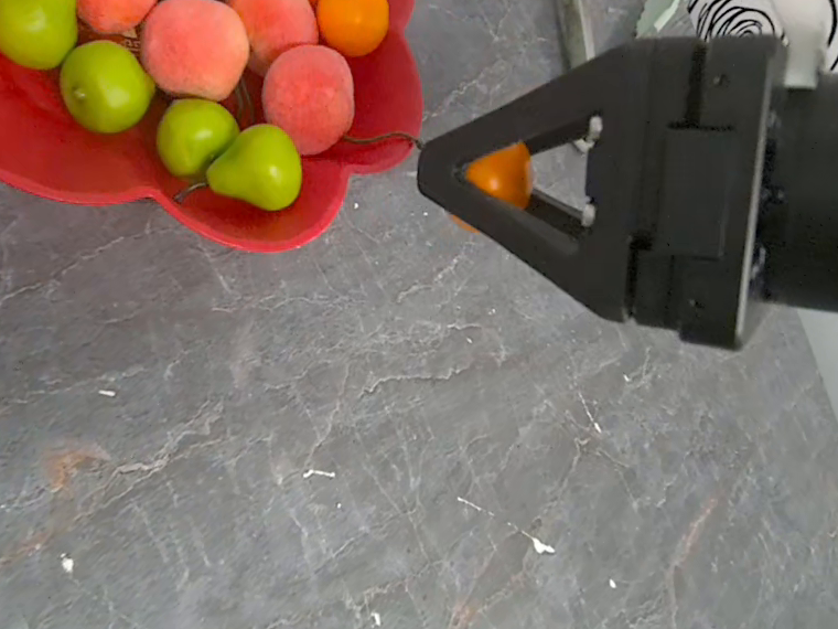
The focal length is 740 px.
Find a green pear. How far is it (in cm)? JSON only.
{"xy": [253, 174], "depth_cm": 27.0}
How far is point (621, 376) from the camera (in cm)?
45.6
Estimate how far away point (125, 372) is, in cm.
26.6
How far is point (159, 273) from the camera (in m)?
0.29
